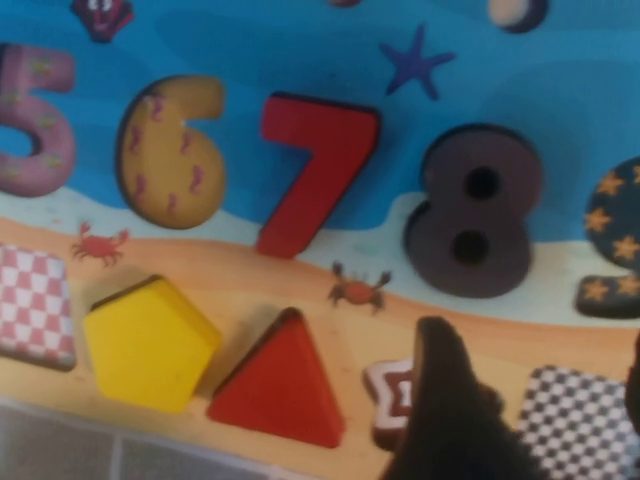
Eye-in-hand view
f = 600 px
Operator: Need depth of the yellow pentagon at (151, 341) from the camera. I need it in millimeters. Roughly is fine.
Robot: 160
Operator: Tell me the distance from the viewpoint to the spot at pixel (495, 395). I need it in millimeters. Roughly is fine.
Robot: 154
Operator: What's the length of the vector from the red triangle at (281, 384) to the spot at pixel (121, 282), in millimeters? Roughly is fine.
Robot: 52
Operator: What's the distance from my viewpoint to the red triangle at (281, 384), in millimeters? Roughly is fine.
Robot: 160
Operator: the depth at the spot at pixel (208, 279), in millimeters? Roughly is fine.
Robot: 161
